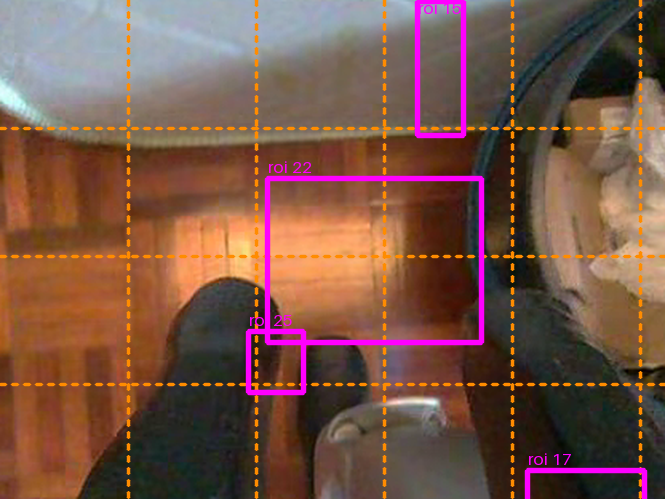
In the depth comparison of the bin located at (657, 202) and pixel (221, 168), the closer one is the bin located at (657, 202).
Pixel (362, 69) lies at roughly 47 cm from the camera.
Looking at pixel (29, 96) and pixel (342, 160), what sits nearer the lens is pixel (29, 96).
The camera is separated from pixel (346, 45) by 42 cm.
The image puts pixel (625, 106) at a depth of 47 cm.
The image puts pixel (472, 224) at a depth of 45 cm.
